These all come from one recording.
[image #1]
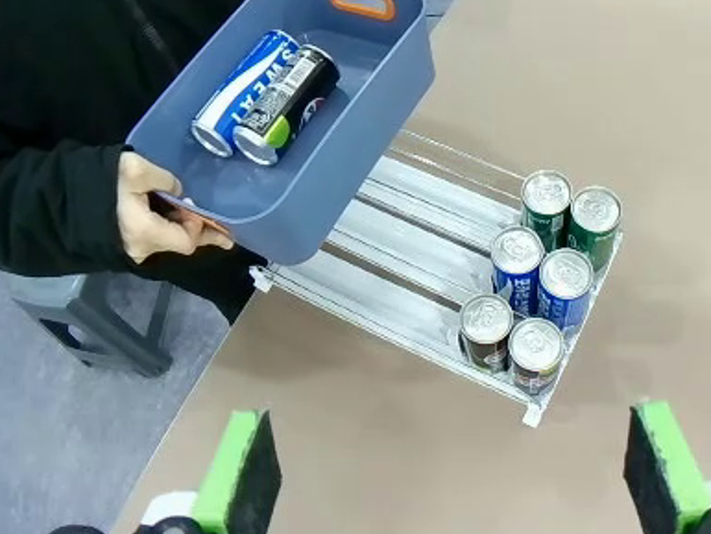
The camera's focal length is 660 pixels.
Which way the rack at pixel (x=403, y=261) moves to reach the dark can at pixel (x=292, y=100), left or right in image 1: left.
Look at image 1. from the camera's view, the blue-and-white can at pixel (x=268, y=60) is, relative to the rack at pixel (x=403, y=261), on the left.
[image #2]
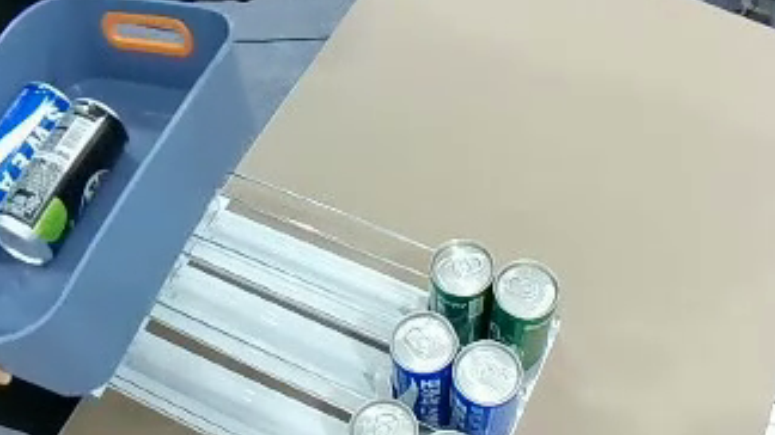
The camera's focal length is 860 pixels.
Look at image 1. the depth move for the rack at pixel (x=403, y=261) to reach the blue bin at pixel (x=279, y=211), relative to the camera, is closer
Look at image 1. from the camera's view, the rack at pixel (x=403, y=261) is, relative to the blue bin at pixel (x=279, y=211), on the right.
